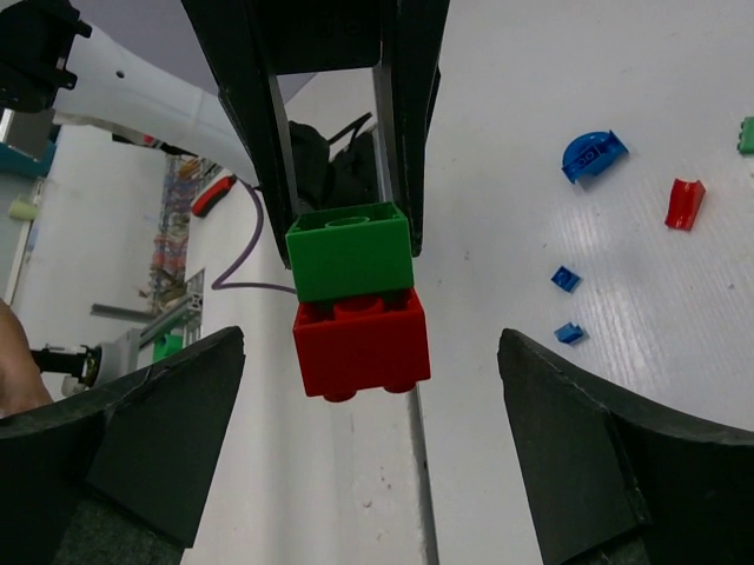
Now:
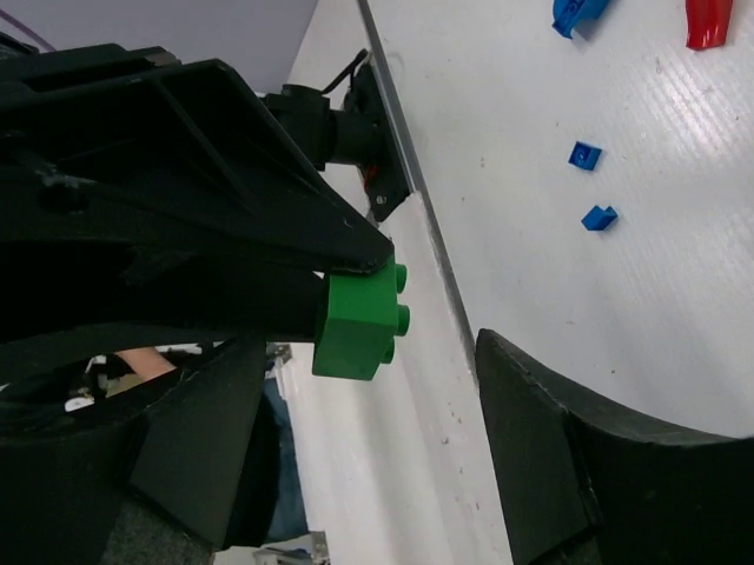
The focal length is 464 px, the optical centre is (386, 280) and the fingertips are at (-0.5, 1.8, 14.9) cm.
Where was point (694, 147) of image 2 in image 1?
[655, 299]
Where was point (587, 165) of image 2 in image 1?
[566, 287]
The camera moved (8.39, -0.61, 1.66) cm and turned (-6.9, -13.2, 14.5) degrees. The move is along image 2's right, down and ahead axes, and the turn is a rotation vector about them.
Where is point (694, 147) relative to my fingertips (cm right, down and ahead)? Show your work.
Same point in image 1: (655, 299)
Lens distortion: small
Corrected for the turn = (655, 299) rotated by (6.9, 13.2, -14.5) degrees = (814, 144)
Parallax in x = 814 − 694 = 120 px
Pixels from centre = 814 − 386 = 428 px
Depth = (focal length × move right − pixels from centre × move ahead) ÷ parallax = (464 × 8.39 − 428 × 1.66) ÷ 120 = (3892.96 − 710.48) ÷ 120 = 3182.48 ÷ 120 = 26.5 cm
Right of the camera ≈ 17.8 cm
Down from the camera ≈ -7.7 cm
Offset = (right, down, depth) − fingertips = (17.8, -7.7, 26.5) − (-0.5, 1.8, 14.9) = (18.3, -9.5, 11.6) cm
Would the fingertips close on that exact spot? no
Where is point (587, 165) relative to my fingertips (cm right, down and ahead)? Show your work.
Same point in image 1: (566, 287)
Lens distortion: small
Corrected for the turn = (566, 287) rotated by (6.9, 13.2, -14.5) degrees = (694, 162)
Parallax in x = 694 − 587 = 107 px
Pixels from centre = 694 − 386 = 308 px
Depth = (focal length × move right − pixels from centre × move ahead) ÷ parallax = (464 × 8.39 − 308 × 1.66) ÷ 107 = (3892.96 − 511.28) ÷ 107 = 3381.68 ÷ 107 = 31.6 cm
Right of the camera = (x − centre x) × depth ÷ focal length = (587 − 386) × 31.6 ÷ 464 = 13.7 cm
Down from the camera = (y − centre y) × depth ÷ focal length = (165 − 280) × 31.6 ÷ 464 = -7.8 cm
Offset = (right, down, depth) − fingertips = (13.7, -7.8, 31.6) − (-0.5, 1.8, 14.9) = (14.2, -9.6, 16.7) cm
Would the fingertips close on that exact spot? no
